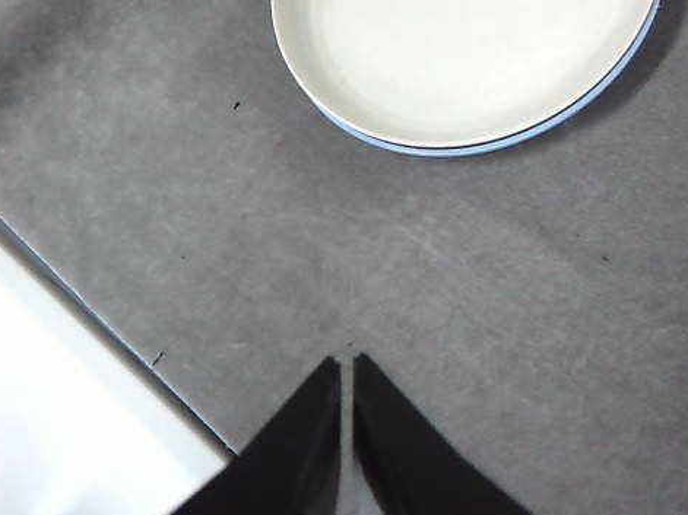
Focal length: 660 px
Q: i need the depth for the white plate at (x=468, y=5)
Answer in m. Leave out the unit.
A: 0.359
Q: Camera distance of the spot at (x=224, y=85), in m? Leave out the unit.
A: 0.409
Q: is the spot at (x=92, y=413) closer than 0.5 meters to the camera
Write 1 for yes and 0 for no.
A: 1
Q: I need to know if the spot at (x=348, y=388) is closer than 0.6 meters to the camera. Write 1 for yes and 0 for no.
A: 1
